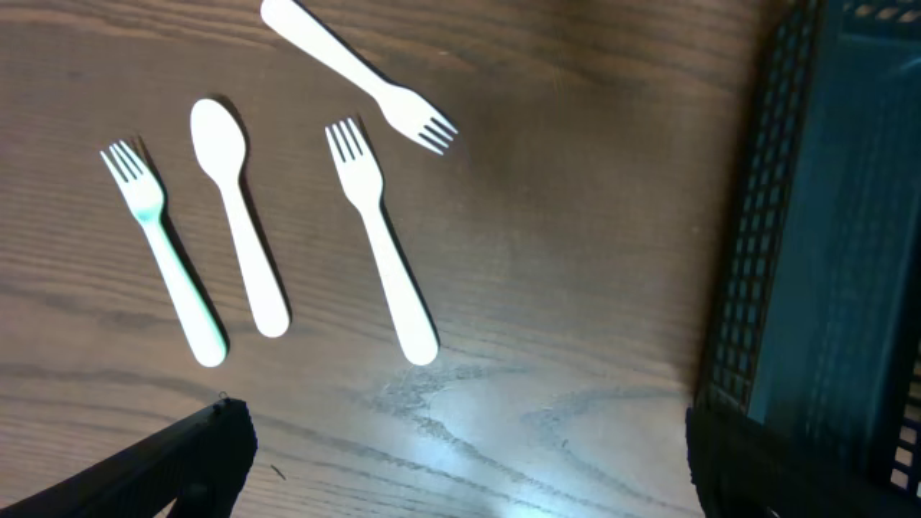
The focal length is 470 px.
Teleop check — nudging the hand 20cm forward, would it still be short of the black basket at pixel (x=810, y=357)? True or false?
False.

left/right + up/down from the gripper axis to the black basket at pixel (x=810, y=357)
Right by 21cm, then down by 10cm.

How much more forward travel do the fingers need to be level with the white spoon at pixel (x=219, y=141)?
~24cm.

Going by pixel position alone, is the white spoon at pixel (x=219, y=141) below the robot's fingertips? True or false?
False.

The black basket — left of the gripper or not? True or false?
False.

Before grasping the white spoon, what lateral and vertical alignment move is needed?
Left by 16cm, then up by 1cm.

